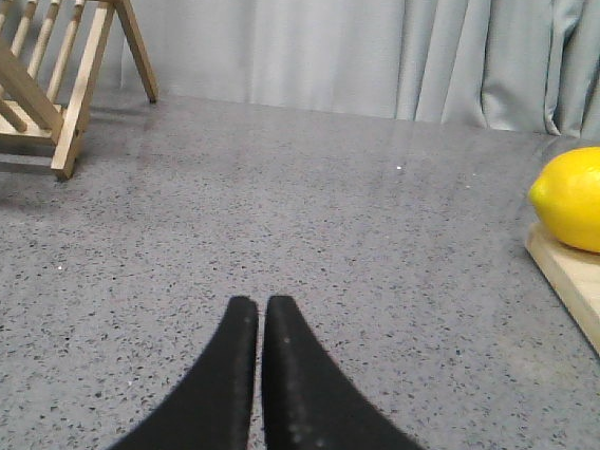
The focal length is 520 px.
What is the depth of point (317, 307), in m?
0.28
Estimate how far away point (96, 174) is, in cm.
42.7
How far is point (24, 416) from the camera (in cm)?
20.3
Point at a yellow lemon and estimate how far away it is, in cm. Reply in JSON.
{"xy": [565, 190], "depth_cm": 30.0}
